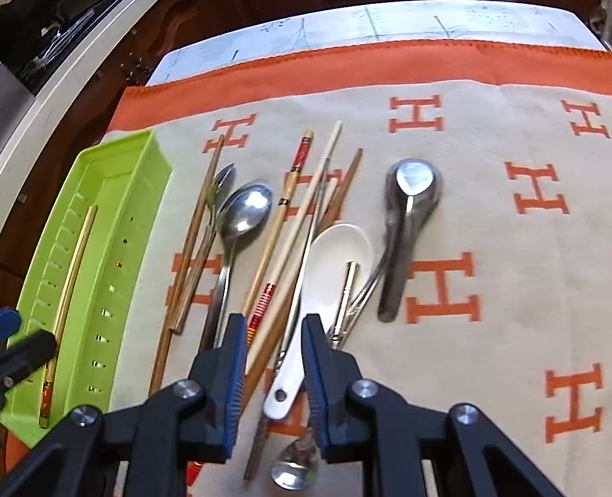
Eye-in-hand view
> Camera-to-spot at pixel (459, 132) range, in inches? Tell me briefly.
About 10 in from the camera.
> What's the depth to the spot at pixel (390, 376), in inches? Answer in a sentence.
I'd estimate 7 in.
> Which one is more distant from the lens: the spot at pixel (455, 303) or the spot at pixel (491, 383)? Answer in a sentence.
It's the spot at pixel (455, 303).
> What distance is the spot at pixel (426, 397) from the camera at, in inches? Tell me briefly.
Estimated at 7 in.
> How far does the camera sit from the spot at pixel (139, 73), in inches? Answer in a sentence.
The spot at pixel (139, 73) sits about 20 in away.
